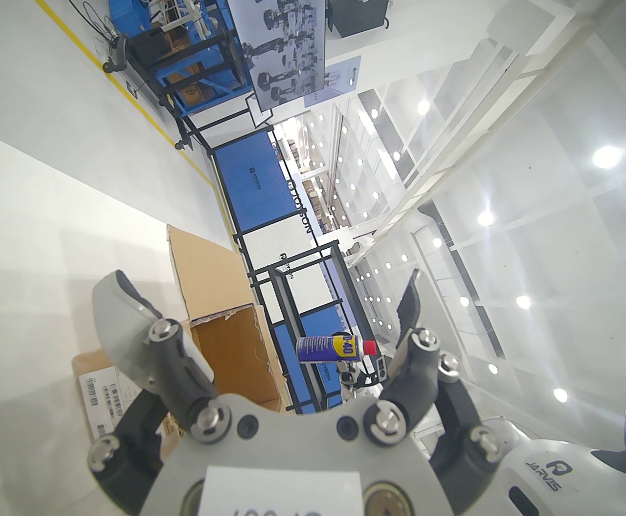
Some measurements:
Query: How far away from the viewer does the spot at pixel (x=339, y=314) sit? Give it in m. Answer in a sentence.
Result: Its depth is about 3.24 m.
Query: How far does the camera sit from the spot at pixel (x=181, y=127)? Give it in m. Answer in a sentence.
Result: It's 2.81 m away.
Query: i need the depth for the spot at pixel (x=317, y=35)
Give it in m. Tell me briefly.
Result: Close to 2.09 m.
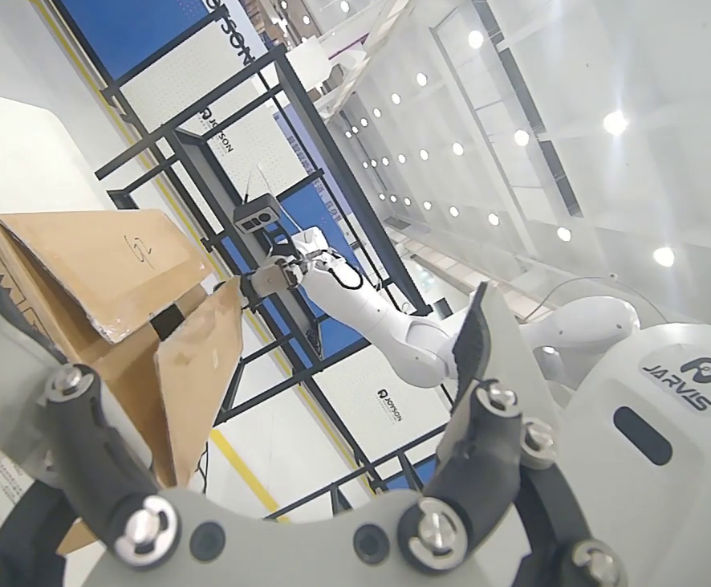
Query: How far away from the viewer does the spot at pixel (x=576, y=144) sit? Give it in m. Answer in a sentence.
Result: Its depth is about 5.03 m.
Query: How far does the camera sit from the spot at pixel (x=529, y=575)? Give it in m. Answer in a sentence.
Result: It's 0.08 m away.
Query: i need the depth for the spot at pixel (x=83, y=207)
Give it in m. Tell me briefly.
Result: Close to 0.61 m.
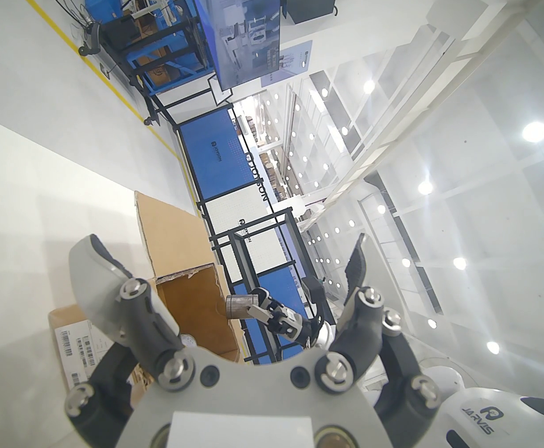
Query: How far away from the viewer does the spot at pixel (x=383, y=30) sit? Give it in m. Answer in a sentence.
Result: Its depth is about 3.47 m.
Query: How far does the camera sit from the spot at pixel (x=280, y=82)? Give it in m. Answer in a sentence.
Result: It's 3.72 m away.
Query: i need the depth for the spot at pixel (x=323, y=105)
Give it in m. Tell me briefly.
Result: Close to 4.92 m.
